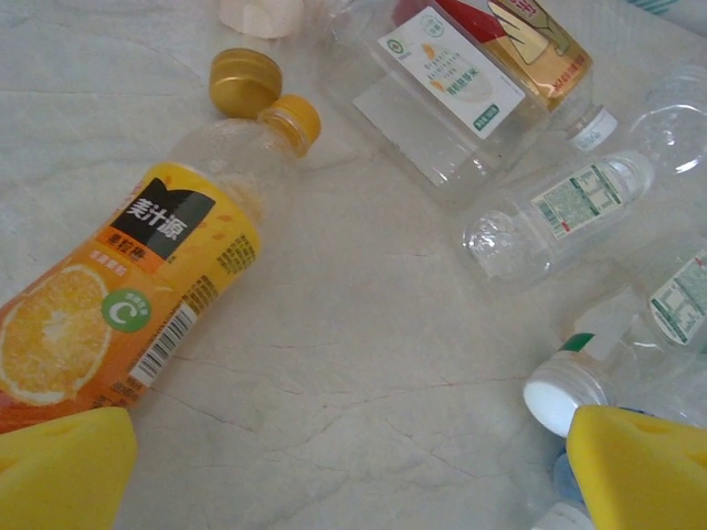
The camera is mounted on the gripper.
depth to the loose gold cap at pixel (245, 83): 230 millimeters
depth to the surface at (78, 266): 158 millimeters
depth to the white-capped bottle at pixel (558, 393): 228 millimeters
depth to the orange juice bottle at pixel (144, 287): 160 millimeters
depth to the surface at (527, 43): 289 millimeters
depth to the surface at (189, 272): 171 millimeters
